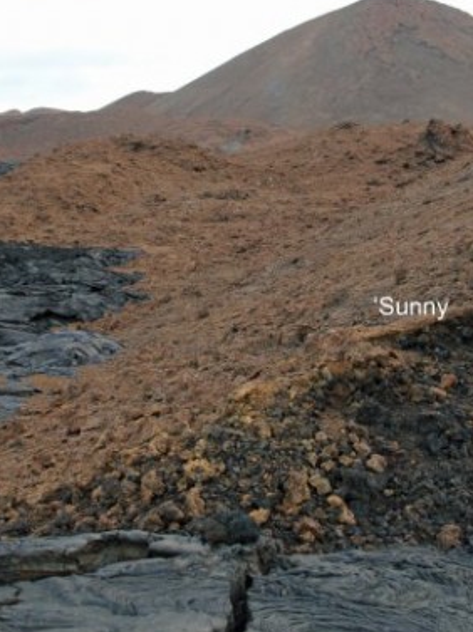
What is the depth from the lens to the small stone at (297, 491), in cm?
386.9
